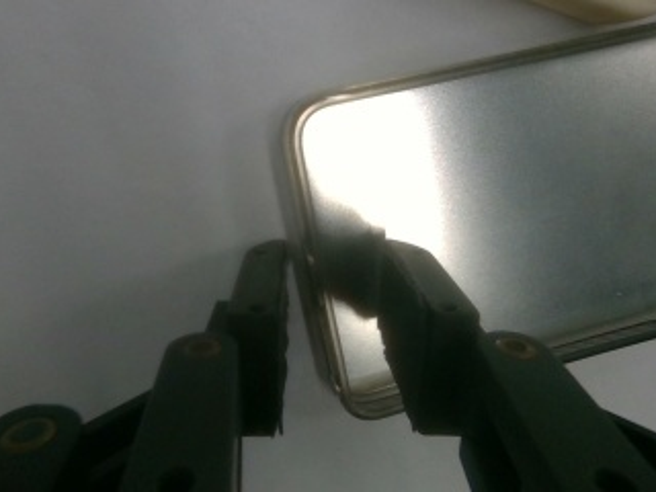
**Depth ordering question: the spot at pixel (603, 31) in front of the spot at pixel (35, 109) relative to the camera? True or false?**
False.

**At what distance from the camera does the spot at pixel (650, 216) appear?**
About 5.2 inches.

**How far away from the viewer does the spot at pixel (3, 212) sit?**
About 3.6 inches.

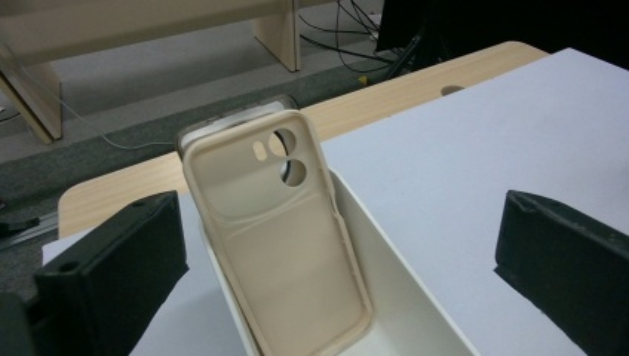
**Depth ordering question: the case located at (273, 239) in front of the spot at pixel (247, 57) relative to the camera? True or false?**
True.

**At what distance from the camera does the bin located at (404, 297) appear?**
About 7.4 inches.

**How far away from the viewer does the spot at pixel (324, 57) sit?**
About 75.2 inches.

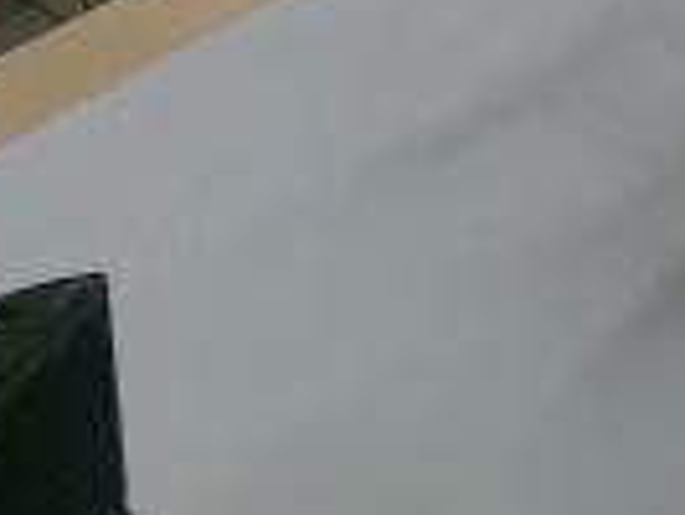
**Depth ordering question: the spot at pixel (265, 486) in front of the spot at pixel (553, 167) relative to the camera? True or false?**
True.

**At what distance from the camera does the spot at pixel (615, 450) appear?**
About 10.5 inches.

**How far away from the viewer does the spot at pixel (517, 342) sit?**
About 11.7 inches.

